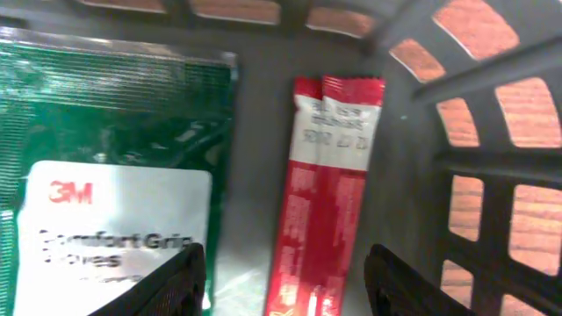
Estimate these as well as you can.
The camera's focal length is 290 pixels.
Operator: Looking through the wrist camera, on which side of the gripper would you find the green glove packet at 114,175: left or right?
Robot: left
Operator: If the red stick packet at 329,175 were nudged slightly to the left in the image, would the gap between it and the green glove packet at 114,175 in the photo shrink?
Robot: yes
